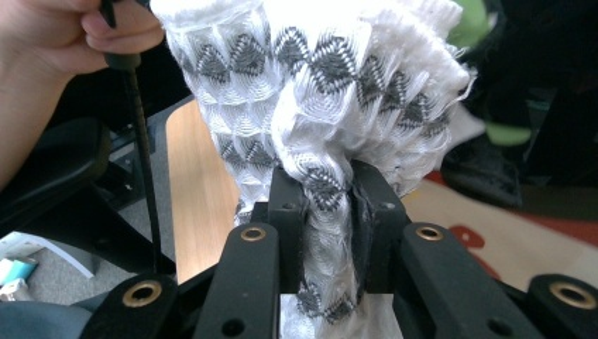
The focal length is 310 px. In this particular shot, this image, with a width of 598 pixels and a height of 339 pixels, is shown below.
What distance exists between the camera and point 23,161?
28.3 centimetres

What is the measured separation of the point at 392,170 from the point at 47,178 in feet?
1.033

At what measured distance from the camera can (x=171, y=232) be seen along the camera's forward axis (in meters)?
1.174

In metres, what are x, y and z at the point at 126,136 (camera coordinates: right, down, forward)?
(-0.826, -0.159, 1.467)

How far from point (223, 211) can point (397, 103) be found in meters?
0.282

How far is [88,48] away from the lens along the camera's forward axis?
0.679 feet

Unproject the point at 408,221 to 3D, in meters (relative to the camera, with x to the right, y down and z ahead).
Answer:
(0.028, 0.013, 0.078)

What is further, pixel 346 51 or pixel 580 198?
pixel 580 198

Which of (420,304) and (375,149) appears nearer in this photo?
(420,304)

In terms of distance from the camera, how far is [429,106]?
86 millimetres

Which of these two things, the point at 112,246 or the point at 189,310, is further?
the point at 112,246

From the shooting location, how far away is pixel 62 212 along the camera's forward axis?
33.0 centimetres

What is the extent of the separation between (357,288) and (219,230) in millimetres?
257

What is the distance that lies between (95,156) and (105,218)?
0.408 feet

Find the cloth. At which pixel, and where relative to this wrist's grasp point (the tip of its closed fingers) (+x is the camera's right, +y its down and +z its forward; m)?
(325, 106), offset (-0.002, -0.022, -0.035)

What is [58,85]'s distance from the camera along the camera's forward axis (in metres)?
0.239

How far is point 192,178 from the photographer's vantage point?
37.6 centimetres

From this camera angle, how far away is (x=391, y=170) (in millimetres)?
96
